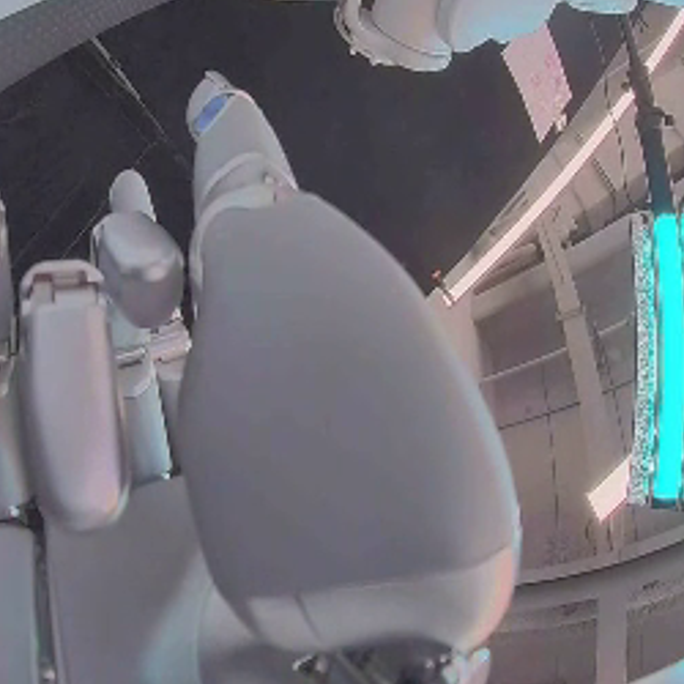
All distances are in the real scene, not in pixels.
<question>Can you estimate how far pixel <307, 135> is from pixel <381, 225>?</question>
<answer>Approximately 32.6 centimeters.</answer>
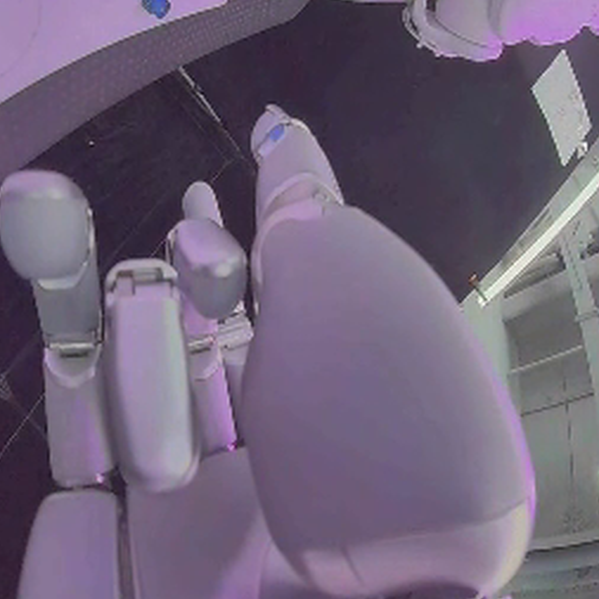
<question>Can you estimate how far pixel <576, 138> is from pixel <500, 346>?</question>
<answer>Approximately 184.3 centimeters.</answer>
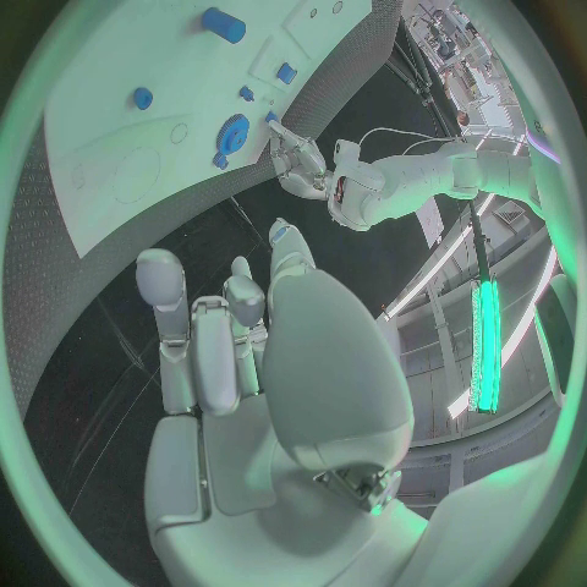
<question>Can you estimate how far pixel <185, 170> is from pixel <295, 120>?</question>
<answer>Approximately 31.6 centimeters.</answer>
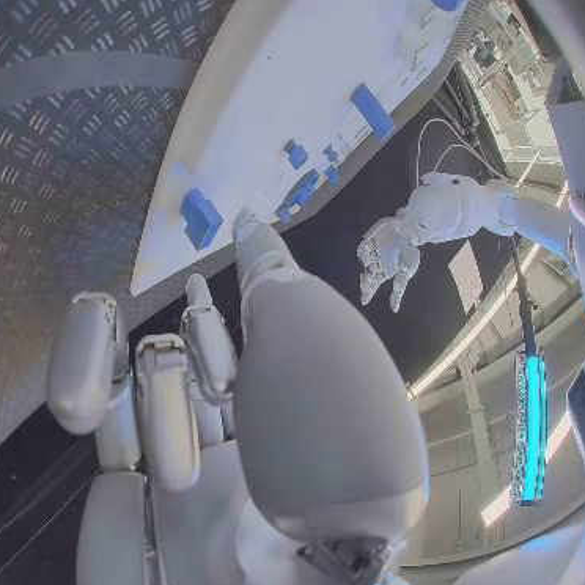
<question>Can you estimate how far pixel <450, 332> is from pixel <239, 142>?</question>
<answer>Approximately 147.8 centimeters.</answer>
